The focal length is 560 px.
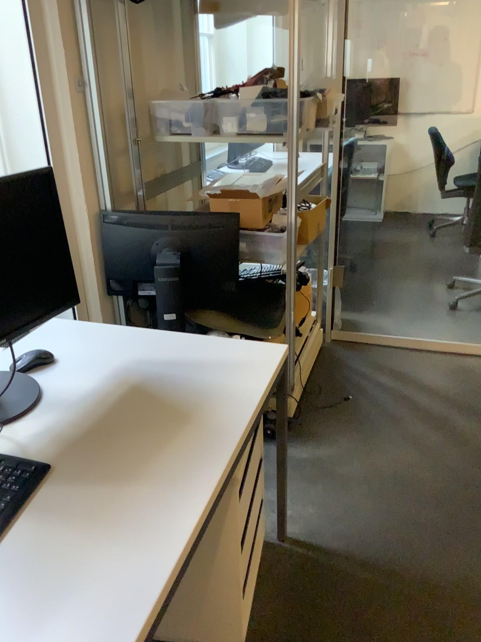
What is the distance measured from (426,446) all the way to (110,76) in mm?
1949

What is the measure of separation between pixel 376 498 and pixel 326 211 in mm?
1498

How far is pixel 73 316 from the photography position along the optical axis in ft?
7.14

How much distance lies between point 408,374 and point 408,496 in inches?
35.7

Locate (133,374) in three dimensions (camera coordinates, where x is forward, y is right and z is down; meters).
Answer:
(1.48, -0.28, 0.14)

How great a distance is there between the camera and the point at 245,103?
7.55ft

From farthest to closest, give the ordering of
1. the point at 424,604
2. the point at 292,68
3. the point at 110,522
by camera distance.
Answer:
the point at 292,68 > the point at 424,604 > the point at 110,522

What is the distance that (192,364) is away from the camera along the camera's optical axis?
5.01 feet

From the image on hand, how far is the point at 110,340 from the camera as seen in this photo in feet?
5.39

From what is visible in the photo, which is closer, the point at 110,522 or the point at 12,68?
the point at 110,522

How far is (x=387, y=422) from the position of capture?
250 centimetres

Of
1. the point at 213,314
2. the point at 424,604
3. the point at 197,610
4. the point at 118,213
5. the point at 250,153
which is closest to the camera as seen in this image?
the point at 197,610

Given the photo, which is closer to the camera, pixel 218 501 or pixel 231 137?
pixel 218 501

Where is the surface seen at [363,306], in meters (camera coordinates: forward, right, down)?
(3.67, 0.81, -0.10)

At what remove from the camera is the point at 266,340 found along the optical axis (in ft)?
7.54

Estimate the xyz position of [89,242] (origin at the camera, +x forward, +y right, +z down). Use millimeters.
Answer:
(2251, -609, -315)

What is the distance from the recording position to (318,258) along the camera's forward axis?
10.1ft

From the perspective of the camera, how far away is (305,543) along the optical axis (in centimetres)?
187

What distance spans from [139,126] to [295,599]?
1.88 metres

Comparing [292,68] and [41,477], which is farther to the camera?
[292,68]

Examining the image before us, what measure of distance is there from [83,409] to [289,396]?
2.37 ft

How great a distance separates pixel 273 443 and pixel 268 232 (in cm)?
101

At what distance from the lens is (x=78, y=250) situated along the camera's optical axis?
2.23 metres
